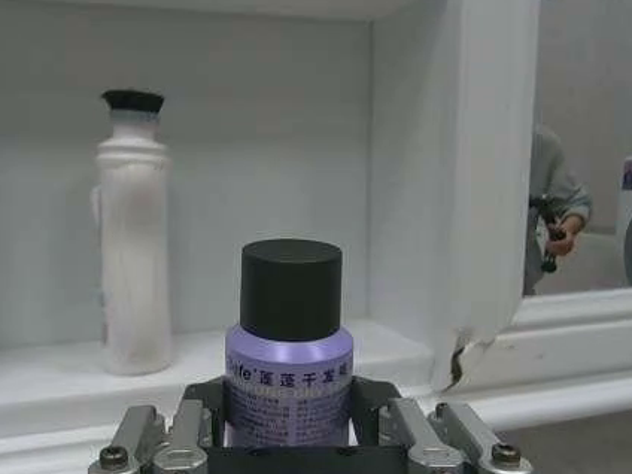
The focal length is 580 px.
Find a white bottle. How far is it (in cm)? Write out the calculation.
Location: (134, 243)
Opposite edges: (130, 89), (133, 374)
Span in the image = √((133 - 130)² + (374 - 89)²) = 285 px
True span ≈ 14.5 cm
Depth = focal length · true span / span in the image = 580 · 14.5 / 285 = 29.5 cm
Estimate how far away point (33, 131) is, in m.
0.34
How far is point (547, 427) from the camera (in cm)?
49.2
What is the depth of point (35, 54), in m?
0.34
